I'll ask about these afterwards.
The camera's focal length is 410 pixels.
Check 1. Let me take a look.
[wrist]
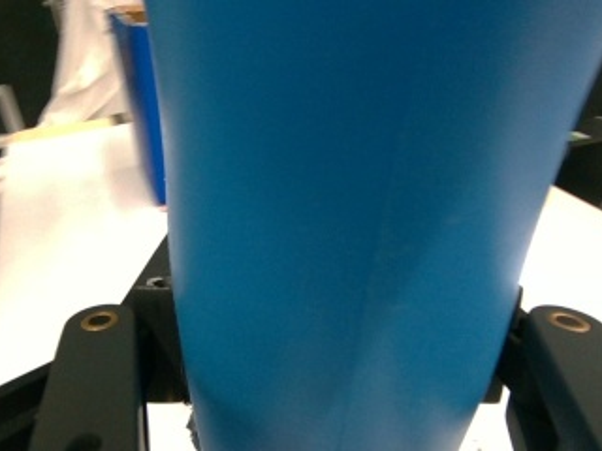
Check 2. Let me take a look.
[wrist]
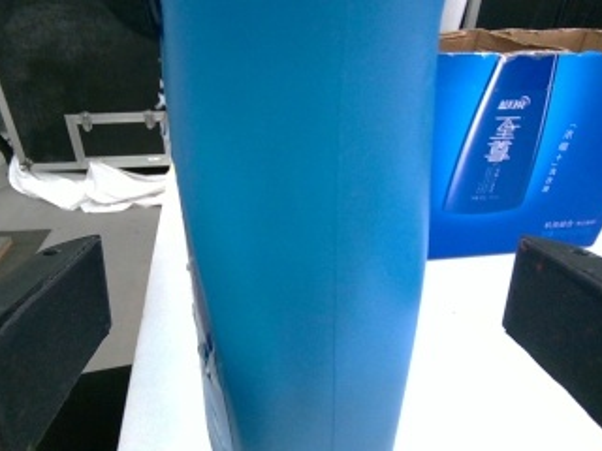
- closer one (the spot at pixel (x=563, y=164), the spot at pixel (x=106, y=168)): the spot at pixel (x=563, y=164)
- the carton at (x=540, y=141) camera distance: 309 mm
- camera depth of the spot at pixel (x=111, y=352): 1077 mm
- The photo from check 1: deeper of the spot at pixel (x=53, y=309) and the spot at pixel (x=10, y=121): the spot at pixel (x=10, y=121)
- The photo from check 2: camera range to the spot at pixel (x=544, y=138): 308 mm
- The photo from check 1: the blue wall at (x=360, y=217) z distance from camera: 46 mm
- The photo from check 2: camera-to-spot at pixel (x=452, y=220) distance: 336 mm
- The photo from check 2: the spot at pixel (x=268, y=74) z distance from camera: 73 mm
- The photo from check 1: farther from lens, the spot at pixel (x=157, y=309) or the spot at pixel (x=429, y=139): the spot at pixel (x=157, y=309)
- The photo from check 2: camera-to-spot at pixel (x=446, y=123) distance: 290 mm
